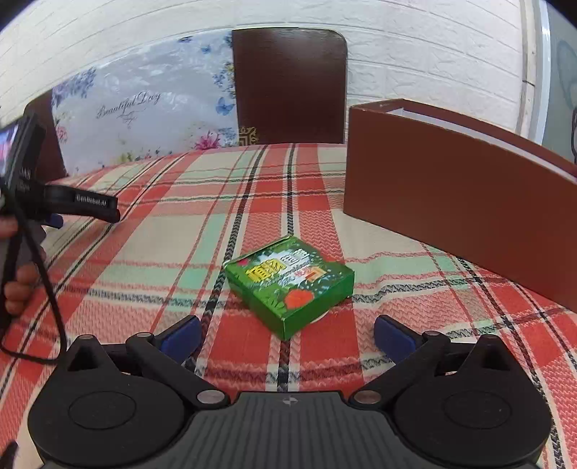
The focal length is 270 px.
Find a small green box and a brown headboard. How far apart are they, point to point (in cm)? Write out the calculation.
Small green box: at (290, 283), depth: about 15.4 cm
Brown headboard: at (289, 87), depth: about 41.5 cm
Difference across the image: about 31.9 cm
Depth difference = 41.5 - 15.4 = 26.1 cm
Straight-line distance = sqrt(difference across the image^2 + depth difference^2) = sqrt(31.9^2 + 26.1^2) = 41.2 cm
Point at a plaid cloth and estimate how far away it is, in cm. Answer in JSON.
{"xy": [173, 245], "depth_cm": 21.7}
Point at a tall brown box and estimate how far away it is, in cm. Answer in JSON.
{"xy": [462, 188], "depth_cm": 16.6}
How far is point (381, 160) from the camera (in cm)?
19.9
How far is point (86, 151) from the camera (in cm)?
45.0
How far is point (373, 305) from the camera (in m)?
0.160
